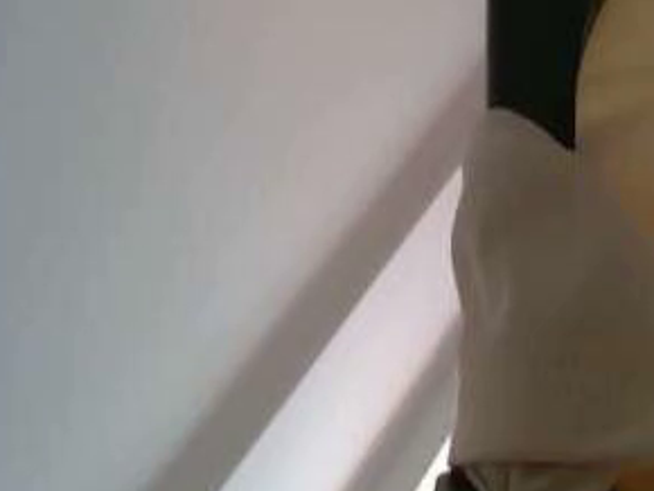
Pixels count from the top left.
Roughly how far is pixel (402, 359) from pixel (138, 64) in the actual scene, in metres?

approximately 1.886 metres

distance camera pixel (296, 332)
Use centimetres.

approximately 280.7 centimetres

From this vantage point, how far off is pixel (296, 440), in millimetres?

approximately 2879 millimetres

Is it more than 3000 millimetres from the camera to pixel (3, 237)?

no

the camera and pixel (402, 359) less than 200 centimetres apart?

no

